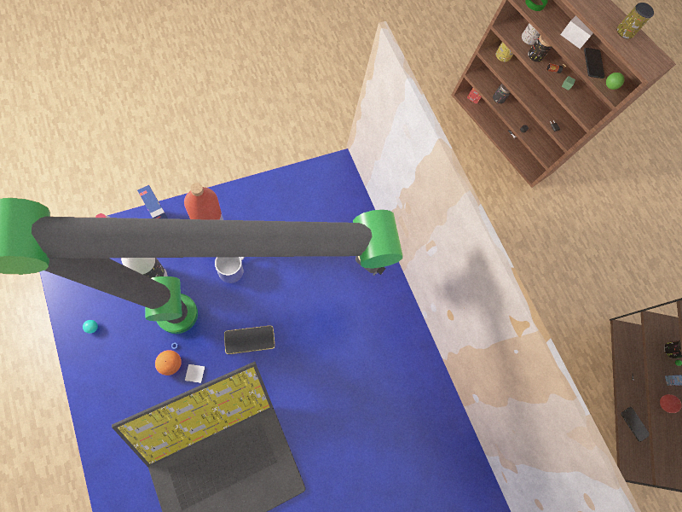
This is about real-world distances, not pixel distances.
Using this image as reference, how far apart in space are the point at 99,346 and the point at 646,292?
2567mm

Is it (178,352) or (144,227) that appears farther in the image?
(178,352)

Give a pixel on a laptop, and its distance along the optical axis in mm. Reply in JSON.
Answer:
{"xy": [216, 447], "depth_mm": 1243}

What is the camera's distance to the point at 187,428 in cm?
118.6

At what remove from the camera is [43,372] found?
1928 millimetres

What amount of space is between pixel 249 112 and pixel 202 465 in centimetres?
183.1

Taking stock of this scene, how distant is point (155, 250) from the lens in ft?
2.529

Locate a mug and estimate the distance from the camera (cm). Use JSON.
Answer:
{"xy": [229, 268], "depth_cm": 142.0}

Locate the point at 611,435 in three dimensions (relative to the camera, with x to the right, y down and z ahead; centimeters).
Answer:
(127.0, 84.2, 215.8)

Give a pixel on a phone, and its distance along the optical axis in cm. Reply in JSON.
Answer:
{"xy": [249, 340], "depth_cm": 135.3}

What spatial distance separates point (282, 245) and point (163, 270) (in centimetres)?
64.7

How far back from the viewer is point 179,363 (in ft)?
4.181

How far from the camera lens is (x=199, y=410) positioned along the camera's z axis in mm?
1162

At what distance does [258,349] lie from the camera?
1348 millimetres

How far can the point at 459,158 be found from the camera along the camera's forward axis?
255.8 centimetres

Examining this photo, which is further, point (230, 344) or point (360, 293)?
point (360, 293)

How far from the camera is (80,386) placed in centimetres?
126.0

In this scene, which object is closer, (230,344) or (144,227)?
(144,227)

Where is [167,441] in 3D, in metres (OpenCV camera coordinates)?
(-0.445, 0.476, 1.180)

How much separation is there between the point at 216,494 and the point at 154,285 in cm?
58.2

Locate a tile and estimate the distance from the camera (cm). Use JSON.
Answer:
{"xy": [194, 373], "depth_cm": 130.4}
